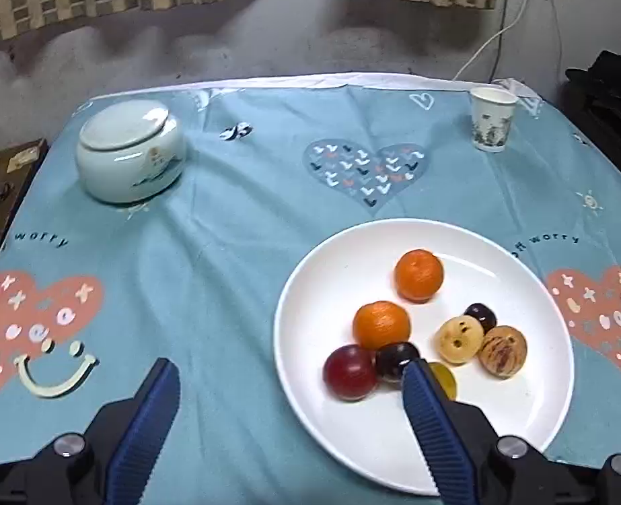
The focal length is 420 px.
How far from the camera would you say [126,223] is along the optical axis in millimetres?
417

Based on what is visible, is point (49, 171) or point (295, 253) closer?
point (295, 253)

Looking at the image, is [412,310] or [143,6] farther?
[143,6]

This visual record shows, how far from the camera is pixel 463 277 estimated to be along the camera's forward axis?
378 mm

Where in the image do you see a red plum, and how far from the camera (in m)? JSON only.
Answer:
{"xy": [348, 372], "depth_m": 0.275}

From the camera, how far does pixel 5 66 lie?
873 millimetres

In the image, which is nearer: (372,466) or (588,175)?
(372,466)

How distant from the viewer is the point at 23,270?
352mm

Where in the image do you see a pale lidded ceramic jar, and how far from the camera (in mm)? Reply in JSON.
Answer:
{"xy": [130, 150], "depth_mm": 403}

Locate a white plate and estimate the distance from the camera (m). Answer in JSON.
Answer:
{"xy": [525, 396], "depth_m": 0.296}

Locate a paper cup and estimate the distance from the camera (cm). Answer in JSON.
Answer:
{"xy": [492, 118], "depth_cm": 52.2}

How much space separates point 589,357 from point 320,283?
0.907 ft

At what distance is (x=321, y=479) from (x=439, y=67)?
1.236 metres

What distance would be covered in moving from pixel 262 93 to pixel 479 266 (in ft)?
1.450

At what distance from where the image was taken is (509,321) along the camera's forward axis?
348mm

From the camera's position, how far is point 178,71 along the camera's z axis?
104.2cm

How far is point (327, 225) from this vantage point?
43.2 centimetres

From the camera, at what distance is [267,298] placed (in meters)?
0.360

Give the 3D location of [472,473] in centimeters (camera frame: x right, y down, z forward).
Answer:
(3.4, 4.5, 7.2)

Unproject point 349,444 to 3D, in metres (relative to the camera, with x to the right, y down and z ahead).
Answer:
(0.028, 0.132, 0.264)
